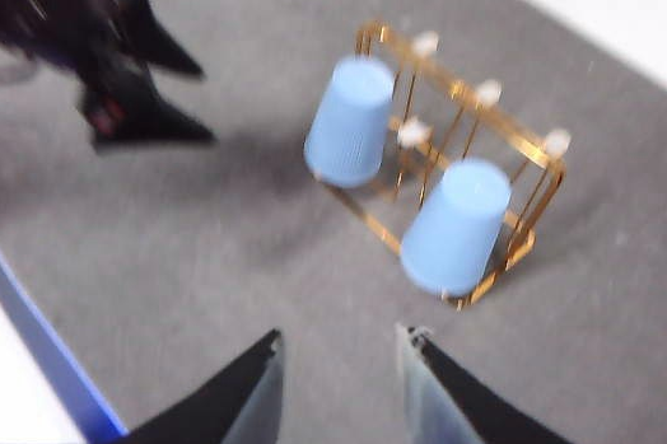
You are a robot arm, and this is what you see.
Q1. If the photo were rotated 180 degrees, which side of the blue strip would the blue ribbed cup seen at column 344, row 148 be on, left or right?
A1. Left

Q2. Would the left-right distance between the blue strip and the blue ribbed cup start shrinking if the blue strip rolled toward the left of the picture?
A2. No

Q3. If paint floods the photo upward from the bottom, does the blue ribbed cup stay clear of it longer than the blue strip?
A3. Yes

